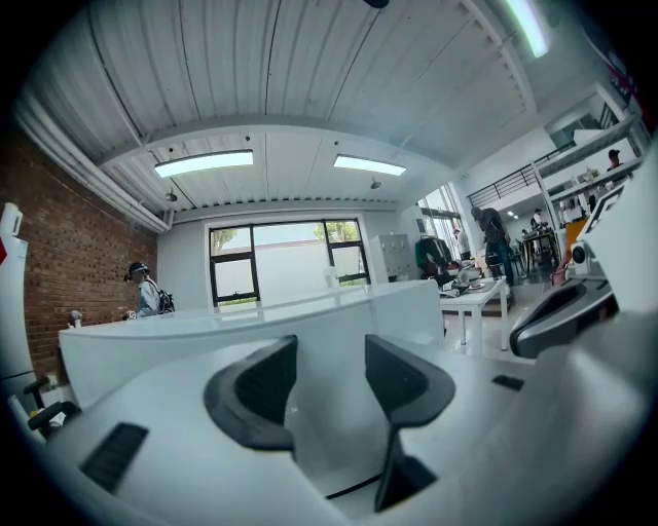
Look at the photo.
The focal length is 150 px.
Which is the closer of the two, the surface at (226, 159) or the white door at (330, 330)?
the white door at (330, 330)

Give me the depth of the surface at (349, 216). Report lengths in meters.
~3.78 meters

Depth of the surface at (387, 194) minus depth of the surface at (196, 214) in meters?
~1.18 meters

